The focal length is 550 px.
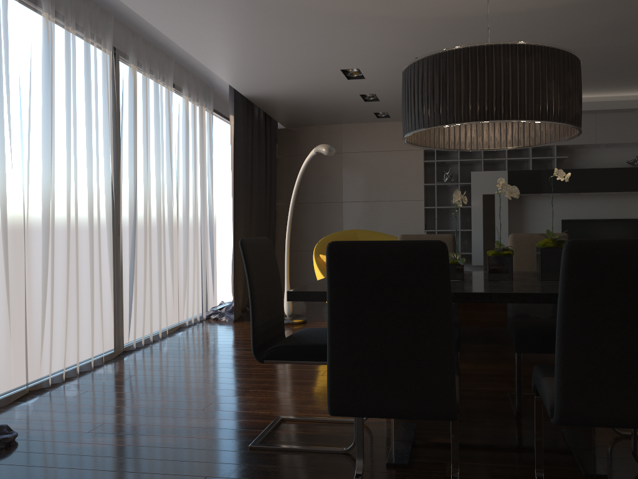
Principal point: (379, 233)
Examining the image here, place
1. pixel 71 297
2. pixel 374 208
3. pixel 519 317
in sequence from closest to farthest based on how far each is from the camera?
pixel 519 317 → pixel 71 297 → pixel 374 208

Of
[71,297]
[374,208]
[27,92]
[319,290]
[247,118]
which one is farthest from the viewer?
[374,208]

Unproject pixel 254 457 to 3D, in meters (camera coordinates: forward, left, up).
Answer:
(2.42, 0.55, -0.98)

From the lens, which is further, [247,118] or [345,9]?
[247,118]

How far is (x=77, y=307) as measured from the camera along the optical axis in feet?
12.5

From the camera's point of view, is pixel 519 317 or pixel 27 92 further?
pixel 27 92

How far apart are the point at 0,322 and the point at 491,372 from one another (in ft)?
8.95

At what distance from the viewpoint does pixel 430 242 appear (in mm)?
1619

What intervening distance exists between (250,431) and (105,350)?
2074mm

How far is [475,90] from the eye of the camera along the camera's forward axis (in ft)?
7.04

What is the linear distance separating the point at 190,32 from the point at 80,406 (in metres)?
2.71

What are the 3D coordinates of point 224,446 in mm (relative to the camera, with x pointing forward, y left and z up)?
(2547, 720, -985)

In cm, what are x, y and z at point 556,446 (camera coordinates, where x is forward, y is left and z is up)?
(245, -79, -95)

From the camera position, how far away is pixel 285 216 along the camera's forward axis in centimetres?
804

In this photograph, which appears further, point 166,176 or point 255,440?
point 166,176

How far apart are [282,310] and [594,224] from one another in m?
5.80

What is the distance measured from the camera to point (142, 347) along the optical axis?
4.75 meters

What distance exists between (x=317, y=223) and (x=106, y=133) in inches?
156

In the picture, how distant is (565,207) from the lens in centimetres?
767

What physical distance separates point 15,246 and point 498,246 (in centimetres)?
278

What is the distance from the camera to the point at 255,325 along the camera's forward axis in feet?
8.23

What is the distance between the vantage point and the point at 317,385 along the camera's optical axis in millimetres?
3536

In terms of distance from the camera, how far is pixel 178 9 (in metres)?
3.70
